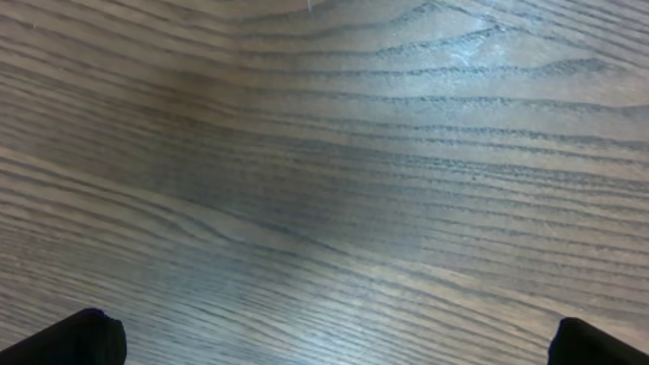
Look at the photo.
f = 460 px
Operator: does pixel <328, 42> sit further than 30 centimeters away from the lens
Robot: No.
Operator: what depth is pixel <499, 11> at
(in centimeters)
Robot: 20.2 centimeters.
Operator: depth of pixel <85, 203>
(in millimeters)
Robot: 228 millimeters.
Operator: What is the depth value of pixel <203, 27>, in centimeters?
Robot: 20.6 centimeters.
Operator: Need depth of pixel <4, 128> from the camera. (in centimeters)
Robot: 21.9 centimeters.
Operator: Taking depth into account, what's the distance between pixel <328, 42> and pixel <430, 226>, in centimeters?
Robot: 10.1 centimeters.
